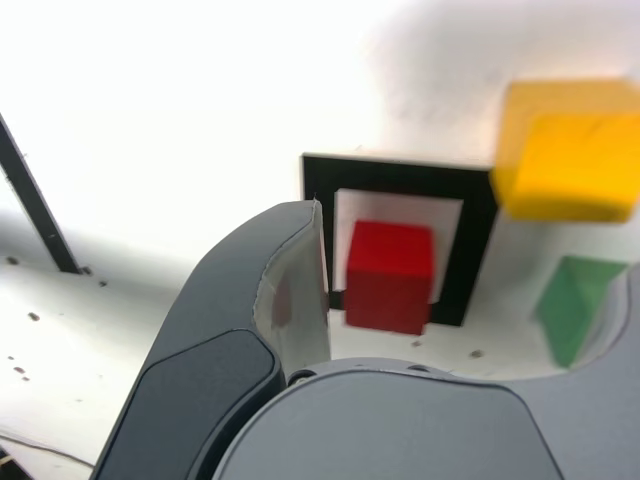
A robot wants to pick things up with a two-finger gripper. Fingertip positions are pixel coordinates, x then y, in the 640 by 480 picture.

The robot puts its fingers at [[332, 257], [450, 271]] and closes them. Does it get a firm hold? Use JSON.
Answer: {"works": true}

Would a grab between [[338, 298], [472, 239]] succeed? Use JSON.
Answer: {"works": true}

